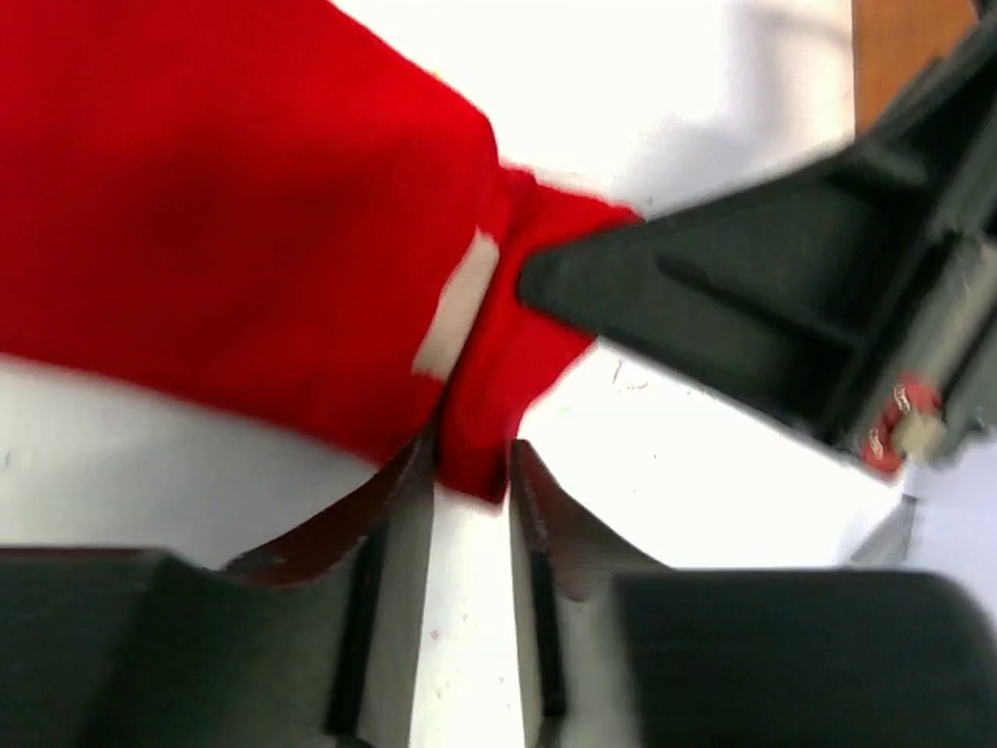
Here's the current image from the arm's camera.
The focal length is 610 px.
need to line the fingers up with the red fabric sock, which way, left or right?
left

